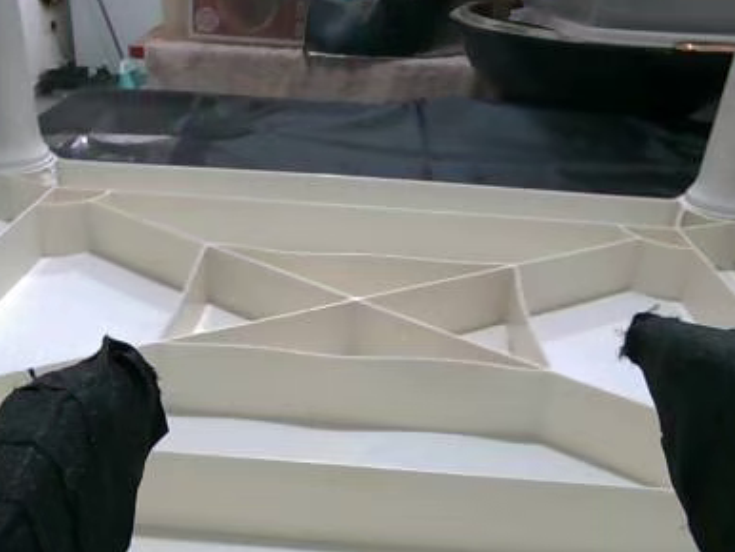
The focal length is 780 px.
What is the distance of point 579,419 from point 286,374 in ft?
0.35

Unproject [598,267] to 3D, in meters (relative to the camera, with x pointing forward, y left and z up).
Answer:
(0.409, -0.121, 0.004)

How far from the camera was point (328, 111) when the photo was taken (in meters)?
0.78

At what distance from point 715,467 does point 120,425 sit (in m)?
0.07

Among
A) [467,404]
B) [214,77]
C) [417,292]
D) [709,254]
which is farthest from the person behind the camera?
[214,77]

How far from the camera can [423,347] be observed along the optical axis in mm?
311

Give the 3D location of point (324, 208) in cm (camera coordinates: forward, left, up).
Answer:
(44.6, 2.5, 3.9)

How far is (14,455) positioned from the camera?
0.232ft

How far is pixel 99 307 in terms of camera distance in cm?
36.7

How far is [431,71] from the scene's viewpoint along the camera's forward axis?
107.2 cm

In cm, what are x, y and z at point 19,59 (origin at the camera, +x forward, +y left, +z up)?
(43.2, 19.7, 12.2)

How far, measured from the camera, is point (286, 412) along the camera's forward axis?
286 millimetres

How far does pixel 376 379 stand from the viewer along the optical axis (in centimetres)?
27.9

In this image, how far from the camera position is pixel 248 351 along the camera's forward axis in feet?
0.92

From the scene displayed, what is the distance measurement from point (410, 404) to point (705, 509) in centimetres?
19.5

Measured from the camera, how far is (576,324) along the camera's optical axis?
38.8 centimetres

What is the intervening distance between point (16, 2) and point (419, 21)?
2.454 ft

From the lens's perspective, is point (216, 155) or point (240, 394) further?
point (216, 155)

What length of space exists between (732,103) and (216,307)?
0.33m

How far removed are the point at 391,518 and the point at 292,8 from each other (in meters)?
0.97

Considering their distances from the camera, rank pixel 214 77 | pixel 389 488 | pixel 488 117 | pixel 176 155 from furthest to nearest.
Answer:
pixel 214 77 > pixel 488 117 > pixel 176 155 > pixel 389 488

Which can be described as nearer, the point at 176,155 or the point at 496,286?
the point at 496,286

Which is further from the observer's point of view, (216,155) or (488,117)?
(488,117)
